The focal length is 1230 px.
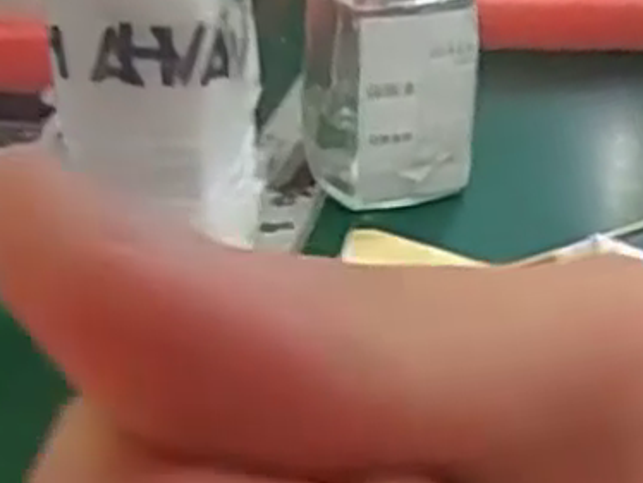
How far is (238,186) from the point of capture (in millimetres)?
364

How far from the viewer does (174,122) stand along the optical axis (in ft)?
1.112

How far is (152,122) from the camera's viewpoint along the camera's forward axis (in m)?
0.340

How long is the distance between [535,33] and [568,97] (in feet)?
0.168

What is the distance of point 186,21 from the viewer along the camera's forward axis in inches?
12.83

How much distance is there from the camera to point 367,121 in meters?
0.471

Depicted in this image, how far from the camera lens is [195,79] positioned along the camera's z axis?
0.333 meters

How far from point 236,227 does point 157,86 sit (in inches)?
2.15

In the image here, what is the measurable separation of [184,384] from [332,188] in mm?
416

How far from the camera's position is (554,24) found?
656 millimetres

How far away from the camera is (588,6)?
0.657 m

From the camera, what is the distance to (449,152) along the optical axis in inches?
19.24

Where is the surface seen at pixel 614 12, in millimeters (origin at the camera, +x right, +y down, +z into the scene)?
(155, -120, 651)

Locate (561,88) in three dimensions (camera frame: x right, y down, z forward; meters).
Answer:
(0.123, -0.078, 0.629)

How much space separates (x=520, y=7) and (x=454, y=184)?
0.632 feet

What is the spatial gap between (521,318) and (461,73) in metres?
0.383

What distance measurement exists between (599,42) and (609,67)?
2.2cm

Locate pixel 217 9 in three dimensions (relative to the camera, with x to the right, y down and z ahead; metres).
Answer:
(-0.027, -0.061, 0.331)

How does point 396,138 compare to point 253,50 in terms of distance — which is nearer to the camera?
point 253,50

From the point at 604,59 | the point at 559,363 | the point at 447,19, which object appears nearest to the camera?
the point at 559,363

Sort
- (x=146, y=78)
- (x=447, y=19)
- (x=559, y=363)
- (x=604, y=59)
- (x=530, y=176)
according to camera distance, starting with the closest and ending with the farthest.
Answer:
(x=559, y=363)
(x=146, y=78)
(x=447, y=19)
(x=530, y=176)
(x=604, y=59)

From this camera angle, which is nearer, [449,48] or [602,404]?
[602,404]

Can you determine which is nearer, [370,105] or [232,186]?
[232,186]
